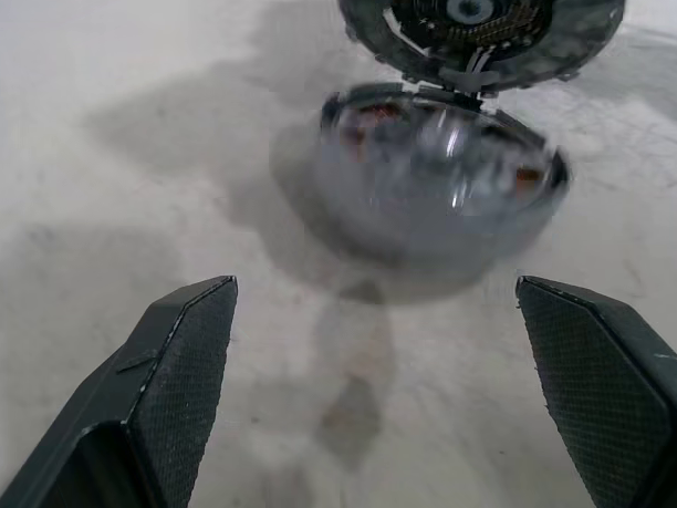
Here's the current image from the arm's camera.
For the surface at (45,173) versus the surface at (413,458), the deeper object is the surface at (45,173).
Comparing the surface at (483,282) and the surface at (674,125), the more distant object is the surface at (674,125).
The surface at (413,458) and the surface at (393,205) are 78 millimeters apart.
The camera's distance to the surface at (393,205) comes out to 141 millimeters.
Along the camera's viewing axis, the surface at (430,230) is 142 millimeters out.
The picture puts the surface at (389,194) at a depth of 141 millimeters.
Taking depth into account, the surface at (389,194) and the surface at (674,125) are 163 millimeters apart.
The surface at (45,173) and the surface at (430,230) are 162 millimeters apart.
